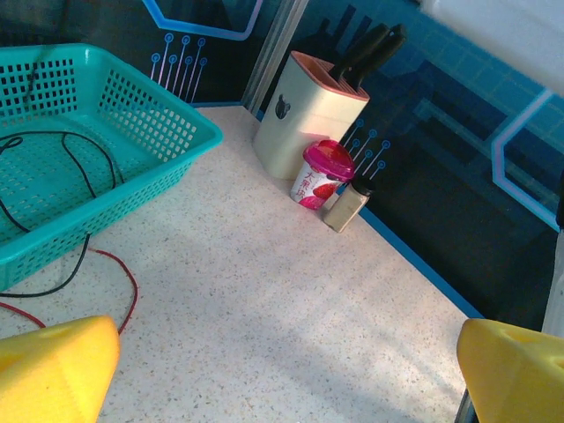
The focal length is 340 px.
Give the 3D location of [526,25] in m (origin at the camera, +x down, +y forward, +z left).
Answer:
(-0.122, 0.224, -0.161)

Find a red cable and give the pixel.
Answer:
(133, 280)

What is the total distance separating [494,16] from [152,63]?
0.57m

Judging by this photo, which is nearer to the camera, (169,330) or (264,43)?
(169,330)

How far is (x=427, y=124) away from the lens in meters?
0.65

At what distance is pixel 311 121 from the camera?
0.59m

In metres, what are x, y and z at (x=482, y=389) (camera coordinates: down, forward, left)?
(0.044, 0.083, -0.049)

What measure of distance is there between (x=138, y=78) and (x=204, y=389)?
17.09 inches

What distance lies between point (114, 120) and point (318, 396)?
49.7 centimetres

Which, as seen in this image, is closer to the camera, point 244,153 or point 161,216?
point 161,216

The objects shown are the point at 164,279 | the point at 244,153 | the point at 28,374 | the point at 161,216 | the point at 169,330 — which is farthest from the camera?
the point at 244,153

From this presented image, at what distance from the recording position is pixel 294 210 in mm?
626

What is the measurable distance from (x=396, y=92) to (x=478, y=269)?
0.38 m

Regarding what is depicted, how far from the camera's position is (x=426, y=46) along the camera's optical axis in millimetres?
611

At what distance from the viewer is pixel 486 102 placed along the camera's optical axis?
0.58 meters

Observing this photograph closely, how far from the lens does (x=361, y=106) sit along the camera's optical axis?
0.61 meters

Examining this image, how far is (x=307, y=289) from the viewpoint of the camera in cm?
50.2

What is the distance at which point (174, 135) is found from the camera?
20.52 inches
